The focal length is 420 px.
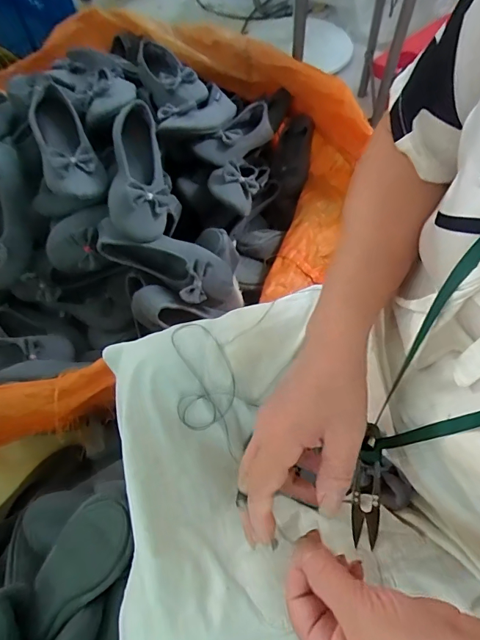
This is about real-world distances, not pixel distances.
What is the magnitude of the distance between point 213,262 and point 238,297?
11.9 cm

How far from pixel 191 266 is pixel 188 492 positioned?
14.26 inches

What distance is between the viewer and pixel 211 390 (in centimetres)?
42.8

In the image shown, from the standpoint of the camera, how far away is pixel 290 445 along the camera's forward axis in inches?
11.15

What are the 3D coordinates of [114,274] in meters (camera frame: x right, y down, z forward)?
(-0.234, -0.084, 0.789)

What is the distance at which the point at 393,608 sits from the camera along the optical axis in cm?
24.1

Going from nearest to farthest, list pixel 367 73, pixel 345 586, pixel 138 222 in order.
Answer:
pixel 345 586, pixel 138 222, pixel 367 73

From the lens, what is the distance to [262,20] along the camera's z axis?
1.698m

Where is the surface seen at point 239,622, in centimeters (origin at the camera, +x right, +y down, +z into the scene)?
(0.0, 23.3, 32.4)

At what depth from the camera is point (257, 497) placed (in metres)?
0.280

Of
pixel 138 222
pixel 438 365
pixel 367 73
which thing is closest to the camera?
pixel 438 365

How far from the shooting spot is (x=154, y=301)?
2.200ft

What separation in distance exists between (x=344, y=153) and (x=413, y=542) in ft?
2.705

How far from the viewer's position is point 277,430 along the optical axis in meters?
0.289

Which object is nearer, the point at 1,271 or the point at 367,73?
the point at 1,271

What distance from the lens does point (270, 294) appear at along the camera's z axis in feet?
2.405

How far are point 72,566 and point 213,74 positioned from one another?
1183mm

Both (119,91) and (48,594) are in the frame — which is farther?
(119,91)

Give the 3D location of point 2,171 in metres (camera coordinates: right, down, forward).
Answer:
(-0.401, -0.251, 0.713)

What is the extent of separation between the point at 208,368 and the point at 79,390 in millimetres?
265

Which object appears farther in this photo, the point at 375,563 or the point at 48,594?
the point at 48,594

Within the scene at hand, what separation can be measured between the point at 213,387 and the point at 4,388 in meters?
0.409

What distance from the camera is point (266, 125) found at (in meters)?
0.882
